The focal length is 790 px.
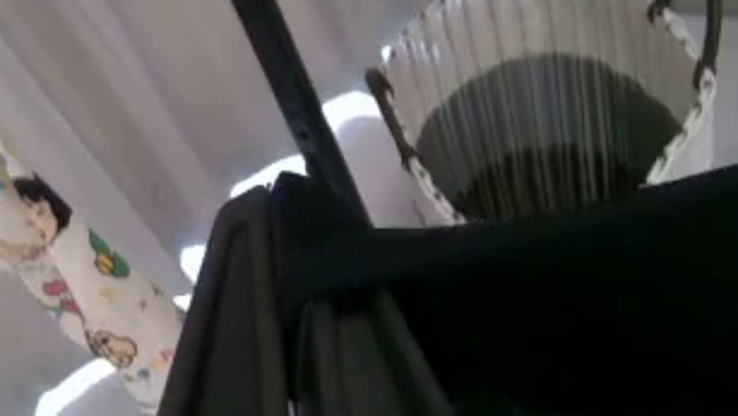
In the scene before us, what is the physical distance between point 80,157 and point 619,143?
813mm

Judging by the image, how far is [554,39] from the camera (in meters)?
1.16

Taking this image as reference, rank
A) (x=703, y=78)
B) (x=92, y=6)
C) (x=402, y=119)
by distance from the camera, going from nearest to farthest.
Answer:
(x=703, y=78) < (x=402, y=119) < (x=92, y=6)

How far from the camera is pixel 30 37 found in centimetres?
111.2

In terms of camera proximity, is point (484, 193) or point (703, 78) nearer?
point (703, 78)

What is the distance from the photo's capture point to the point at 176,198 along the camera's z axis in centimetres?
141.4

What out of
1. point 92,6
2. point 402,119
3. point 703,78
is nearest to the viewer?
point 703,78

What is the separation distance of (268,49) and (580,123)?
63.3 cm

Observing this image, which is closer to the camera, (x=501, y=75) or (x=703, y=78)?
(x=703, y=78)

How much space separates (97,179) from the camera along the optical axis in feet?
4.17

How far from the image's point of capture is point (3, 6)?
1069 mm

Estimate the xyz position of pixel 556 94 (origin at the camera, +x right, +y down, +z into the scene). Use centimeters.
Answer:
(26.0, -16.1, 121.2)

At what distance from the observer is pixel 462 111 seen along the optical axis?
1.18 meters

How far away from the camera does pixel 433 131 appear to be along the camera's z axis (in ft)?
3.73

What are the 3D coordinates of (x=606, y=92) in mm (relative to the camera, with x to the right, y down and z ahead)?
(308, -153, 1140)

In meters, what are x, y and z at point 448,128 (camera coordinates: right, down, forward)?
(0.105, -0.111, 1.163)

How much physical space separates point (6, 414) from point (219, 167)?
1.955 feet

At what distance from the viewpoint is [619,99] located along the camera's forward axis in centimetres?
112.5

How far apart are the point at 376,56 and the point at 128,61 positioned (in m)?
0.61

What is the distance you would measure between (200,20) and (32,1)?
0.32 meters

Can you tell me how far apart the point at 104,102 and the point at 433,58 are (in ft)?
1.75

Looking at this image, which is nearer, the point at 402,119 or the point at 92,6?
the point at 402,119

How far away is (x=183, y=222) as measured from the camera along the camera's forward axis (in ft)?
4.74
